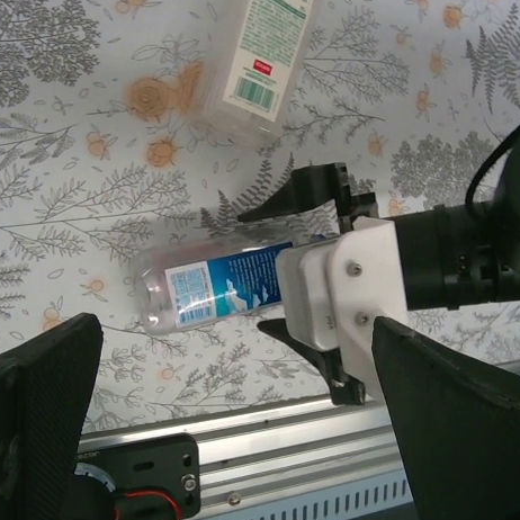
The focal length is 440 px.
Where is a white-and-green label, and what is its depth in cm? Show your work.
Pixel: (262, 53)
Endpoints: (237, 44), (297, 61)
Apparent span = √((297 - 237)² + (61 - 44)²) = 62 px
True span ≈ 4.1 cm
Distance from the camera = focal length · true span / apparent span = 440 · 4.1 / 62 = 29.1 cm
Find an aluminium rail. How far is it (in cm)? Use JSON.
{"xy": [326, 446], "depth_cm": 40.8}
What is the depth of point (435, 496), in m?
0.101
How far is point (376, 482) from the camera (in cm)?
43.1
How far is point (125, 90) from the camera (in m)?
0.310
